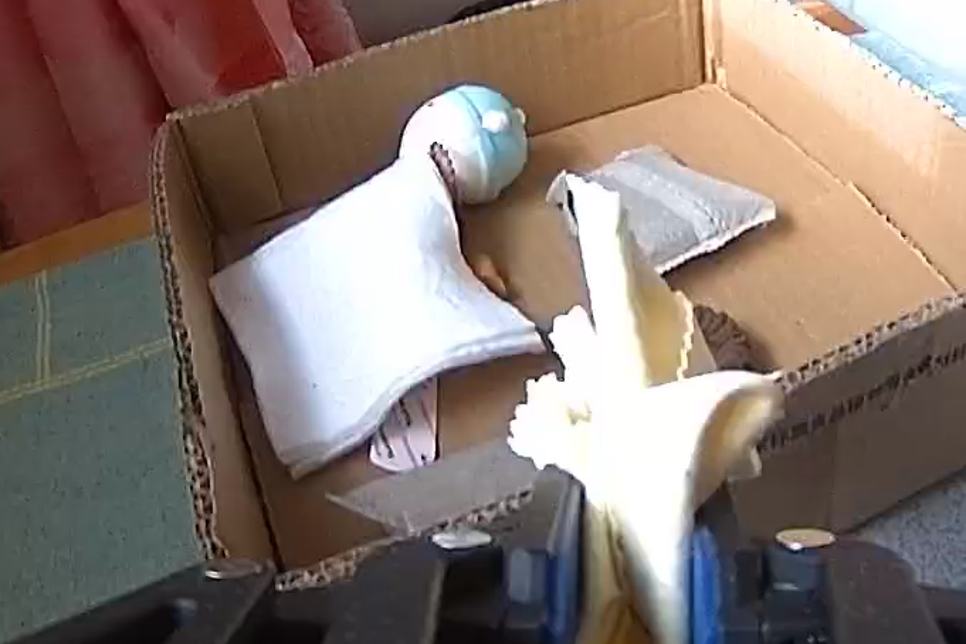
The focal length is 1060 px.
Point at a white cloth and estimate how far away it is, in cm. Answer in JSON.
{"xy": [363, 315], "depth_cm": 33.7}
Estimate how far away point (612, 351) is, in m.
0.147
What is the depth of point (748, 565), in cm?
10.1
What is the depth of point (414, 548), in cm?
9.4
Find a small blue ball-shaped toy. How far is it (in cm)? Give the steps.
Pixel: (478, 146)
Endpoints: (425, 103), (517, 177)
Size in the image = √((517 − 425)² + (177 − 103)²) = 118 px
Real size ≈ 4.6 cm
Depth = focal length × real size / size in the image = 1060 × 4.6 / 118 = 41.3 cm
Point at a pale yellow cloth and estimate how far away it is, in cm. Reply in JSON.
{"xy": [633, 407], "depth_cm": 14.0}
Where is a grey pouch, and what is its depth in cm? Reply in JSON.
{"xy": [678, 212], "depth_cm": 36.9}
